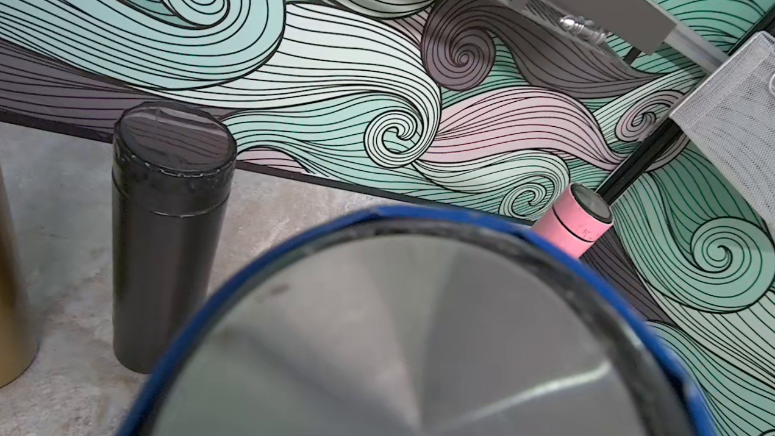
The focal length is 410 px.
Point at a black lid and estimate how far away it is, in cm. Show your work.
Position in the image: (172, 143)
Edge pixels: (175, 101), (175, 214)
Size in the image = 214 - 101 = 113 px
Physical size ~ 6.7 cm
Distance = focal length * physical size / size in the image = 410 * 6.7 / 113 = 24.3 cm
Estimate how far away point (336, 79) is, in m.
0.561
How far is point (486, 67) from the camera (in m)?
0.607
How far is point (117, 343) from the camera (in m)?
0.338
